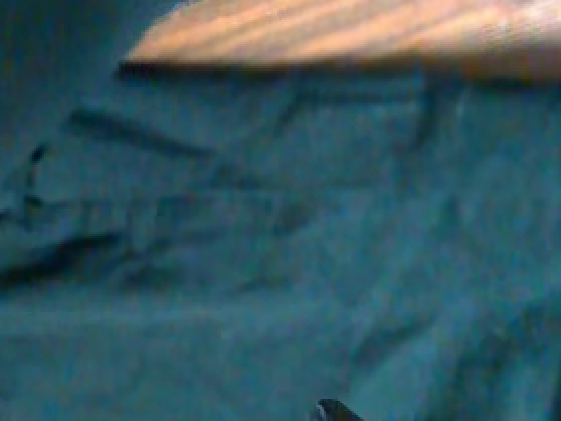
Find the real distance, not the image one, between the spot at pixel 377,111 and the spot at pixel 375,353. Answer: Approximately 8.4 cm
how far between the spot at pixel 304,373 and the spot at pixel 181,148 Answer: Approximately 9.4 cm
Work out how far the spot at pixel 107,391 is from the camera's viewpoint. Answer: Approximately 25.9 cm
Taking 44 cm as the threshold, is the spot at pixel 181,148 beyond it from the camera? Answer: No
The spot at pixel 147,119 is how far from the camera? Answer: Approximately 22.9 cm
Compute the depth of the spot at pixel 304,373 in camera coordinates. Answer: Approximately 24.6 cm
